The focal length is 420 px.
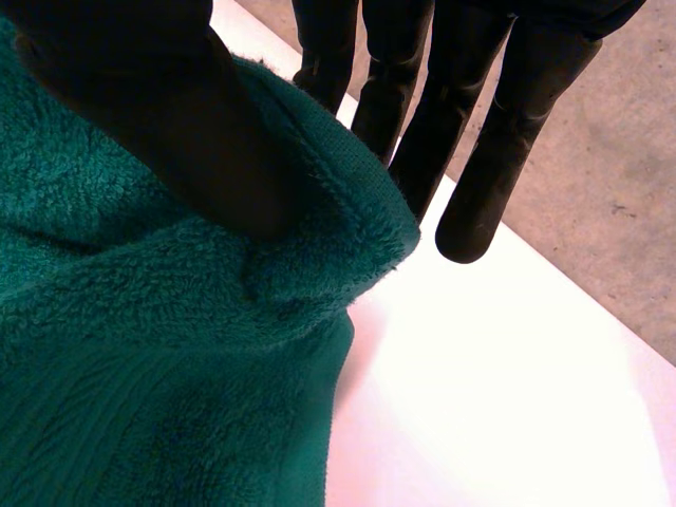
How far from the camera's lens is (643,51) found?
460mm

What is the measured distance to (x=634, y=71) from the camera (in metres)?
0.468

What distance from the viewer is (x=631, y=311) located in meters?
0.547

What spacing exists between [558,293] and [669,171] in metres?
0.187

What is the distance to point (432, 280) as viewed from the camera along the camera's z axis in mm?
420

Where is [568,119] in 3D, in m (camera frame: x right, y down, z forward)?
(0.291, -0.162, 0.512)

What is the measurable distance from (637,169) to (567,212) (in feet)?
0.293

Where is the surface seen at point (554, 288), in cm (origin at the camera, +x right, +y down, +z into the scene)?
(27.6, 4.9, 51.9)

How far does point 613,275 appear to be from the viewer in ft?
1.783

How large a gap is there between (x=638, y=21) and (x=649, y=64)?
0.158ft

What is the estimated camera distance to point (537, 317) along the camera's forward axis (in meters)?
0.459

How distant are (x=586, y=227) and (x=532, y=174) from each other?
97mm

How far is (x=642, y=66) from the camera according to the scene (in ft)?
1.522

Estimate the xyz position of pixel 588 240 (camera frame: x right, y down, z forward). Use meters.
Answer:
(0.335, -0.013, 0.544)

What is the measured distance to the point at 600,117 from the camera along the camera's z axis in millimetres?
496

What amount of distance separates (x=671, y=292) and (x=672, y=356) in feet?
0.302

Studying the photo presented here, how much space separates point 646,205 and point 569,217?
83 millimetres

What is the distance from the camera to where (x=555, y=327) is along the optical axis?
0.462 m
